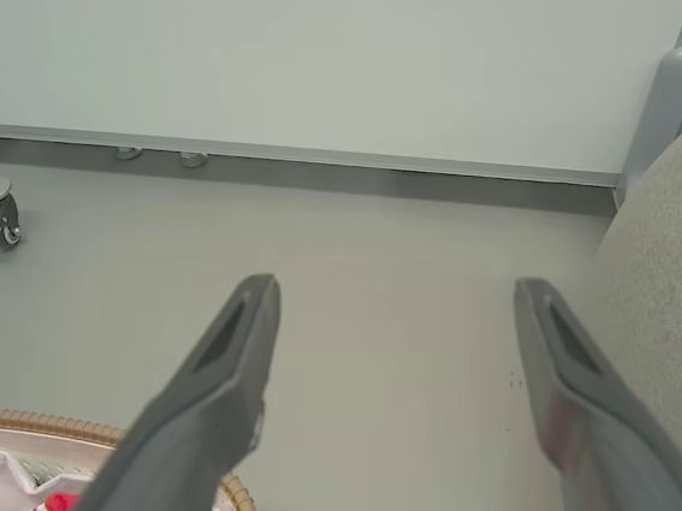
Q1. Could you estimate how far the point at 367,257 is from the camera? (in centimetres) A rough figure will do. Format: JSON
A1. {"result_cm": 70}

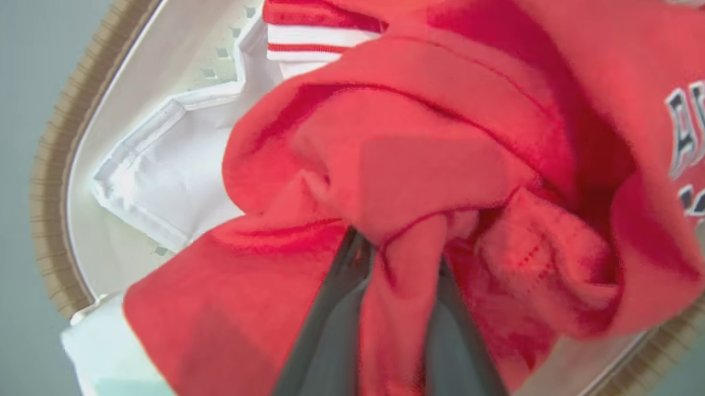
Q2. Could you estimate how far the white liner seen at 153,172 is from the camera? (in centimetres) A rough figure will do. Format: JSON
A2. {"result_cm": 18}

